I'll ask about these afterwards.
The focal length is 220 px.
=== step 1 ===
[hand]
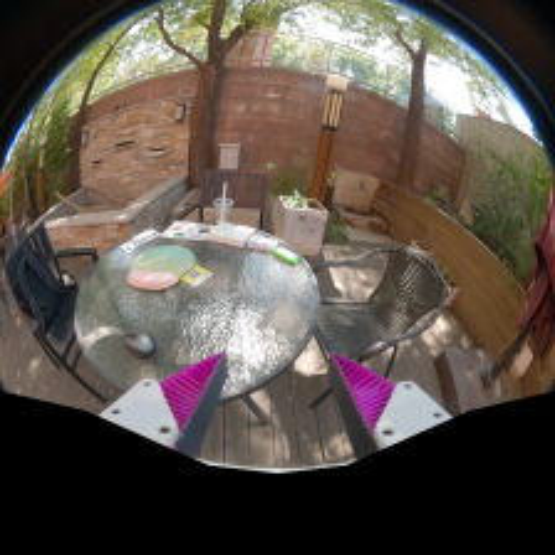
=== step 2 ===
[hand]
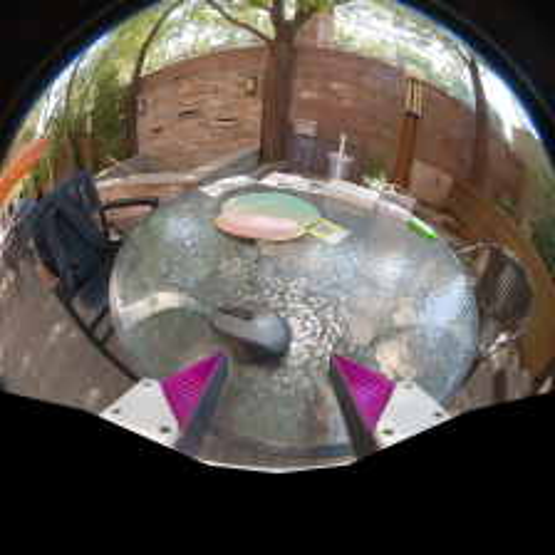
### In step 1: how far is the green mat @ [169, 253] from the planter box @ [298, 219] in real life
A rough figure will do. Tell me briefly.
The distance is about 1.5 metres.

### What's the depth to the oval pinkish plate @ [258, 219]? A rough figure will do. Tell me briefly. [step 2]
About 0.4 metres.

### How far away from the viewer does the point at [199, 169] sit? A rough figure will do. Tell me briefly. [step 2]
Approximately 1.8 metres.

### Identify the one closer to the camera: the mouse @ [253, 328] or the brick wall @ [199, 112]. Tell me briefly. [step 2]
The mouse.

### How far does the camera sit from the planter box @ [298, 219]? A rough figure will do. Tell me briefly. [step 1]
It's roughly 2.0 metres from the lens.

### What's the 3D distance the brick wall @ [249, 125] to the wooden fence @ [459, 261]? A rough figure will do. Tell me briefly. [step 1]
About 3.5 metres.

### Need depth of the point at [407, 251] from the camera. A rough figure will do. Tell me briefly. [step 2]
I'd estimate 0.4 metres.

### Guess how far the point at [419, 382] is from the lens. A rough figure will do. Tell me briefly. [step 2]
I'd estimate 0.2 metres.

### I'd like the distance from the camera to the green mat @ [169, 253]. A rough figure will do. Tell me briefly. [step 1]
Approximately 0.7 metres.

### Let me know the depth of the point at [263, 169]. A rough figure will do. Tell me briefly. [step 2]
Its depth is about 2.5 metres.

